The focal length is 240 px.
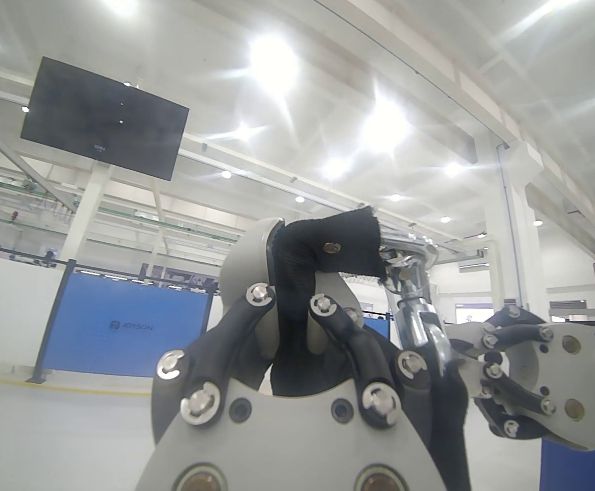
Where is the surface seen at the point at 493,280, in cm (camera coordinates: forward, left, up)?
(634.1, -527.8, -95.4)

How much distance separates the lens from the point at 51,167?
21.563ft

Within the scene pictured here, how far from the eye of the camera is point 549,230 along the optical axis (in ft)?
28.17

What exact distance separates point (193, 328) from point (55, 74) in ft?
10.09

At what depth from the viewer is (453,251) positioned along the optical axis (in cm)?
771.1

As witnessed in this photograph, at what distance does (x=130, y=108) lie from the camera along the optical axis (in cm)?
265.0

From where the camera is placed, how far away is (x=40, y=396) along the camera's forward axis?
182.2cm

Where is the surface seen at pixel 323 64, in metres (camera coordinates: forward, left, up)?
(5.250, -0.583, 4.070)

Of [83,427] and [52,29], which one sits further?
[52,29]

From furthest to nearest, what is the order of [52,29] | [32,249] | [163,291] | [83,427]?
[32,249], [52,29], [163,291], [83,427]

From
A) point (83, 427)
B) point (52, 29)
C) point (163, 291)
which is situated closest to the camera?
point (83, 427)

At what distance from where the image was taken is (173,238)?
26.782 ft

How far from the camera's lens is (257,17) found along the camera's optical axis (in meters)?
4.45

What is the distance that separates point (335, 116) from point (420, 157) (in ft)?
9.36

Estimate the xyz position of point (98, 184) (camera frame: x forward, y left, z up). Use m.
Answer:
(2.869, 2.483, 0.766)

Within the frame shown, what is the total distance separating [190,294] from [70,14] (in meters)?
5.99

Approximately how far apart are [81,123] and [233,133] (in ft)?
13.02

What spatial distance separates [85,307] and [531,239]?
9.13 meters

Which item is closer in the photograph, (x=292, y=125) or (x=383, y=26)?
(x=383, y=26)

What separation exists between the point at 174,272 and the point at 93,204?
5847 millimetres

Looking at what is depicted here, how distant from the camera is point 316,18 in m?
4.55

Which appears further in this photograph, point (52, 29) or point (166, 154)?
point (52, 29)

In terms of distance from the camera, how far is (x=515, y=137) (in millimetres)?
5985
